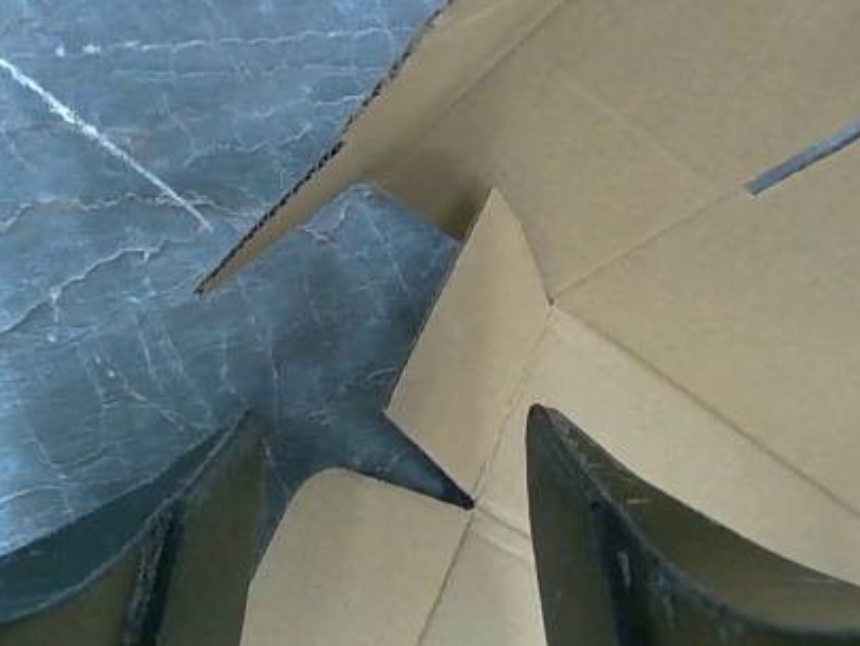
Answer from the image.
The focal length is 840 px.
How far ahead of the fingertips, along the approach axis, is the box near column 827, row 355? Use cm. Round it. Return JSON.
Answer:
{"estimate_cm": 5}
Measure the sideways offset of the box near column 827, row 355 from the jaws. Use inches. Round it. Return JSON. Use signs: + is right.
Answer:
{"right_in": 4}
